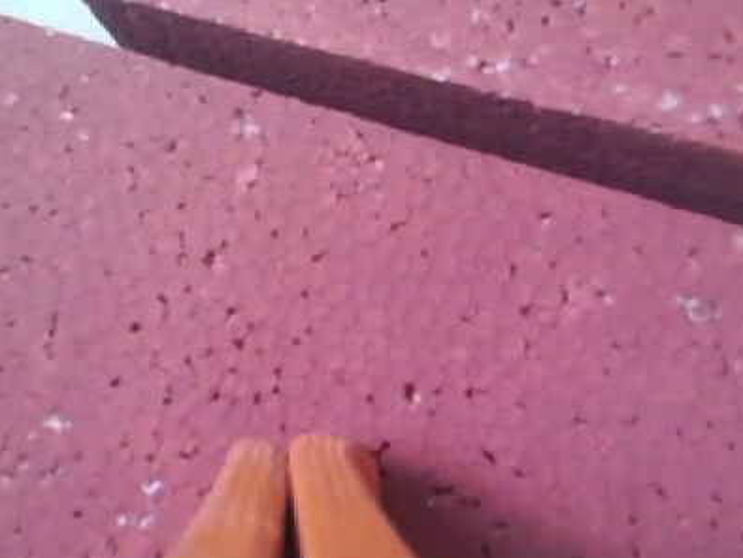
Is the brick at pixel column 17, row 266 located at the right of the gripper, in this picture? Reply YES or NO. NO
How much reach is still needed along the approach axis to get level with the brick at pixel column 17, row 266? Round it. Around 0.04m forward.
